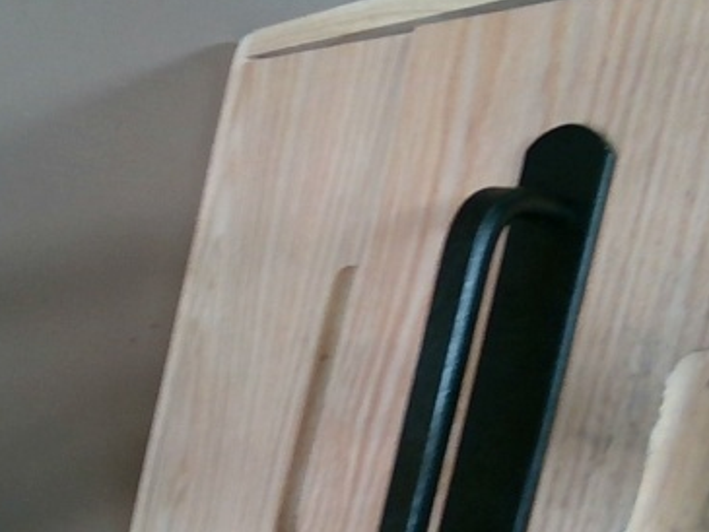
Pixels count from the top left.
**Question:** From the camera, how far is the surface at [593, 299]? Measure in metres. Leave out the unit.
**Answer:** 0.206

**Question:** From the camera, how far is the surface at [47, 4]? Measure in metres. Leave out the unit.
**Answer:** 0.364

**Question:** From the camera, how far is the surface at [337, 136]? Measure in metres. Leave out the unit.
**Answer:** 0.320

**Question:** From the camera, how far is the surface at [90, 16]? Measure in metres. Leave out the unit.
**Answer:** 0.377

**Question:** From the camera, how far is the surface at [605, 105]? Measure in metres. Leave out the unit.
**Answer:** 0.215

